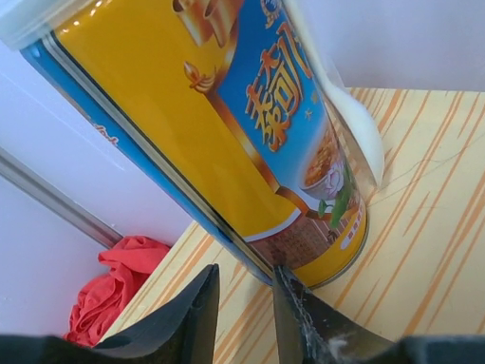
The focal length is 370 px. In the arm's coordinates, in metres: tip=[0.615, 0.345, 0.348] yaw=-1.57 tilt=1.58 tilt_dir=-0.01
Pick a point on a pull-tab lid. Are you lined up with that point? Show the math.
Pull-tab lid: pixel (24, 16)
Where the gripper would land if it went straight down: (246, 271)
Offset right in the image ≈ 0.005 m (measured parallel to the ground, though from here the point appears left of the landing spot)
Offset up in the image ≈ 0.000 m
Image right, in the arm's axes = (cos(yaw), sin(yaw)) = (cos(-1.57), sin(-1.57)) = (0.001, -1.000)
Image up, in the arm's axes = (-sin(yaw), cos(yaw)) = (1.000, 0.001)
Move = offset right × image right + offset up × image up = 0.005 × (0.001, -1.000) + 0.000 × (1.000, 0.001) = (0.000, -0.005) m
New position = tip + move = (0.615, 0.345) + (0.000, -0.005) = (0.615, 0.340) m
Length of the move = √(0.000² + (-0.005)²) = 0.005 m
Lined up (within 0.02 m)? 0.005 < 0.02, so yes
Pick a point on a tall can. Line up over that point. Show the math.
Tall can: pixel (195, 82)
Where the gripper would land if it went straight down: (246, 271)
Offset right in the image ≈ 0.028 m (measured parallel to the ground, though from here the point appears left of the landing spot)
Offset up in the image ≈ 0.001 m
Image right, in the arm's axes = (cos(yaw), sin(yaw)) = (cos(-1.57), sin(-1.57)) = (0.001, -1.000)
Image up, in the arm's axes = (-sin(yaw), cos(yaw)) = (1.000, 0.001)
Move = offset right × image right + offset up × image up = 0.028 × (0.001, -1.000) + 0.001 × (1.000, 0.001) = (0.001, -0.028) m
New position = tip + move = (0.615, 0.345) + (0.001, -0.028) = (0.616, 0.317) m
Length of the move = √(0.001² + (-0.028)²) = 0.028 m
Lined up to begin with (within 0.02 m)? 0.028 ≥ 0.02, so no
